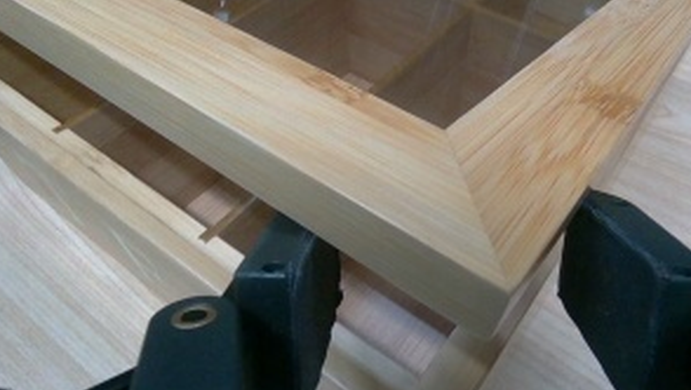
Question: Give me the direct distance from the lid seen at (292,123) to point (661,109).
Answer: I get 0.254 m.

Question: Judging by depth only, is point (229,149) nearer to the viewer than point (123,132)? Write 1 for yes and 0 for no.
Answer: 1

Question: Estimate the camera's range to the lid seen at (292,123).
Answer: About 0.090 m.

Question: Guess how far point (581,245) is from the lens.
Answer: It's 0.086 m away.

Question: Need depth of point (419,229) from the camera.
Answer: 0.074 m or so.

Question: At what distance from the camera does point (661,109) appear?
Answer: I'd estimate 0.264 m.

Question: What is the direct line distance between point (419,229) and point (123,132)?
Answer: My estimate is 0.151 m.

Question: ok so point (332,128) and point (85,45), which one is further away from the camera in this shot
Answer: I think point (85,45).

